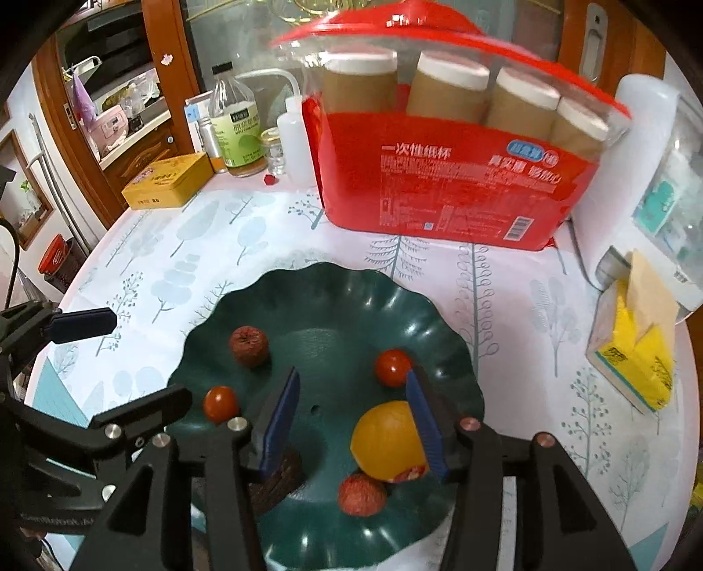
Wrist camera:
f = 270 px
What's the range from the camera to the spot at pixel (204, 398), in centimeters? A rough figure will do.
18 cm
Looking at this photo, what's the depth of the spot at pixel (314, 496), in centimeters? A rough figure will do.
15 cm
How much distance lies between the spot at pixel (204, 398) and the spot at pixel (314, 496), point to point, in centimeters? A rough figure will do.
11 cm
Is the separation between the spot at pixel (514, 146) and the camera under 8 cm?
no
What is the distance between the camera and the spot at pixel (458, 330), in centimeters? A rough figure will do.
22 cm
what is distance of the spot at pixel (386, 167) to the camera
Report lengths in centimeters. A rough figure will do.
20 cm
